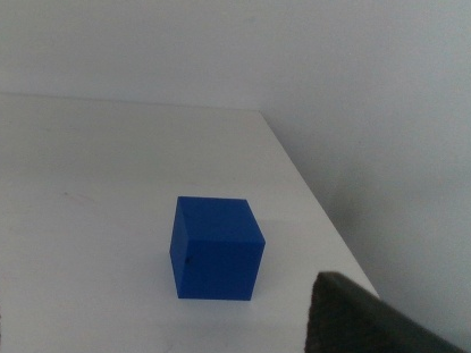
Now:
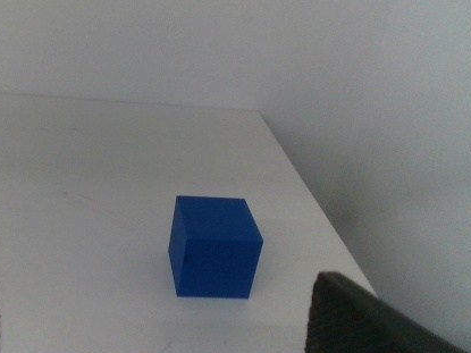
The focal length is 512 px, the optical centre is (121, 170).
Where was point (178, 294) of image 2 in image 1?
[180, 296]
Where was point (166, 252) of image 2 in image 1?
[167, 253]
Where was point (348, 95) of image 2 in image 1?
[350, 95]
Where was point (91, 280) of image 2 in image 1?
[92, 282]
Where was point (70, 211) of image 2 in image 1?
[71, 212]
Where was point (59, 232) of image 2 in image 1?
[60, 232]
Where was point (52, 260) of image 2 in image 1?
[53, 261]
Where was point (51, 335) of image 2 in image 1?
[52, 337]
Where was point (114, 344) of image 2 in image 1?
[114, 346]
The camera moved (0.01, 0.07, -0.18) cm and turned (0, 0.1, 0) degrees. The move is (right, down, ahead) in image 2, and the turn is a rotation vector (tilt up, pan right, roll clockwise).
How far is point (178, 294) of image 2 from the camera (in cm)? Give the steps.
In image 1: (180, 296)
Lens distortion: small
With the camera's turn undone = (180, 296) rotated by (0, -0.1, 0) degrees = (179, 296)
Disparity in y = 296 - 294 = 2 px, too small to triangulate
Estimated depth ≈ 34.3 cm
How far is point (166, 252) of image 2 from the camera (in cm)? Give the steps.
In image 1: (167, 253)
Lens distortion: small
With the camera's turn undone = (167, 253) rotated by (0, -0.1, 0) degrees = (166, 253)
Disparity in y = 253 - 252 = 1 px, too small to triangulate
Estimated depth ≈ 38.5 cm
